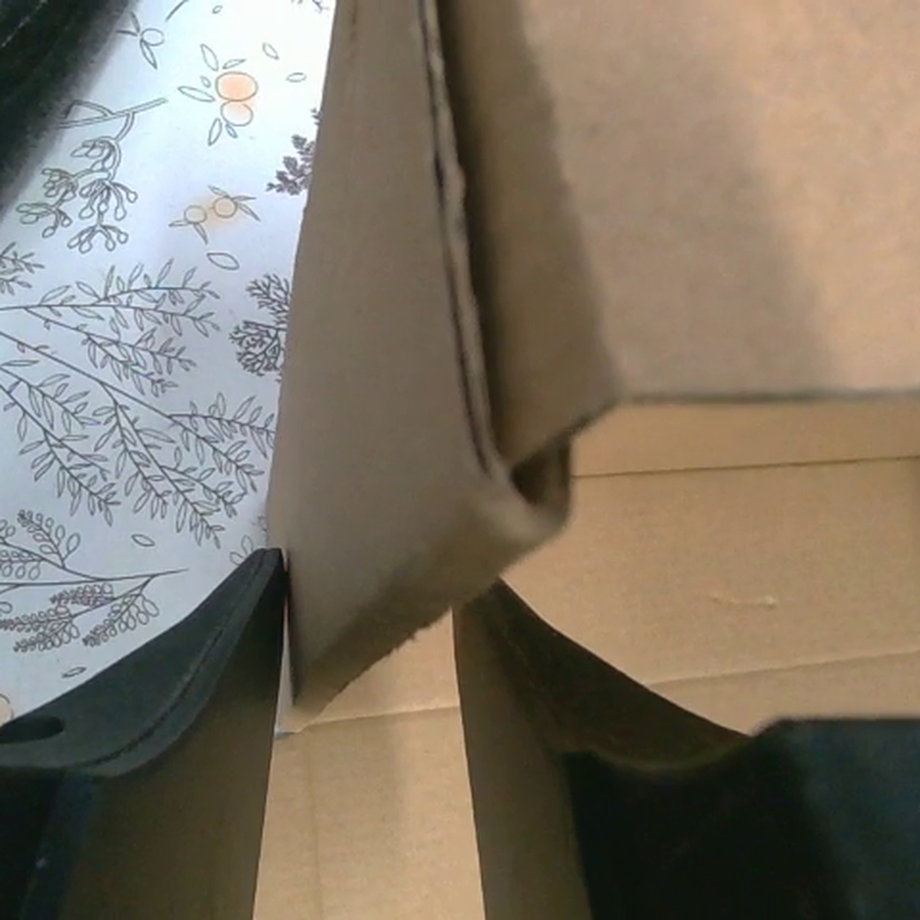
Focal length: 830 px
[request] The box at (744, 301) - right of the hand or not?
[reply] yes
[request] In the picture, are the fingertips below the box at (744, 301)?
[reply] yes
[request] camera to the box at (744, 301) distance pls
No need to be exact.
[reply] 4 centimetres
